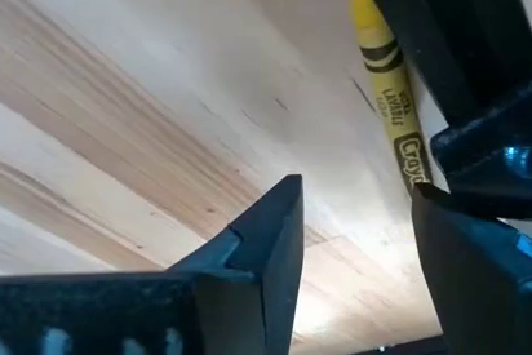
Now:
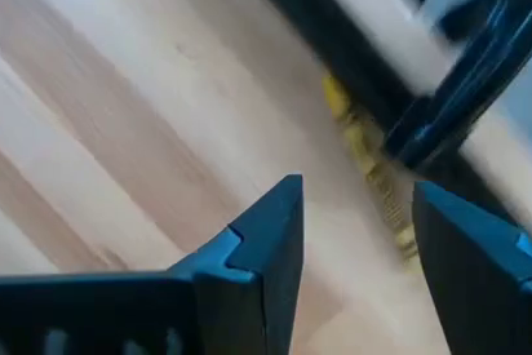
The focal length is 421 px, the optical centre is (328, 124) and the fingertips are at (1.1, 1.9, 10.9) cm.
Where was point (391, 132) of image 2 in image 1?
[450, 139]
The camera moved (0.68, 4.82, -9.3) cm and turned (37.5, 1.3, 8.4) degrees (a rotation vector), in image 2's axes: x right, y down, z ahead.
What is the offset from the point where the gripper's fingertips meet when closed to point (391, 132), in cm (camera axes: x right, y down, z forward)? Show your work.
Same point in image 1: (450, 139)
Lens distortion: small
With the camera's turn undone = (450, 139) rotated by (-37.5, -1.3, -8.4) degrees = (497, 442)
Shift in y = 442 − 132 = 310 px
Pixels from centre = 442 − 124 = 318 px
Depth = (focal length × move down − pixels from centre × move ahead) / shift = (421 × 4.82 − 318 × (-9.3)) / 310 = (2029.22 − (-2957.4)) / 310 = 4986.62 / 310 = 16.1 cm
Right of the camera = (x − centre x) × depth / focal length = (391 − 328) × 16.1 / 421 = 2.4 cm
Down from the camera = (y − centre y) × depth / focal length = (132 − 124) × 16.1 / 421 = 0.3 cm
Offset = (right, down, depth) − fingertips = (2.4, 0.3, 16.1) − (1.1, 1.9, 10.9) = (1.3, -1.6, 5.2) cm
Between the fingers? no
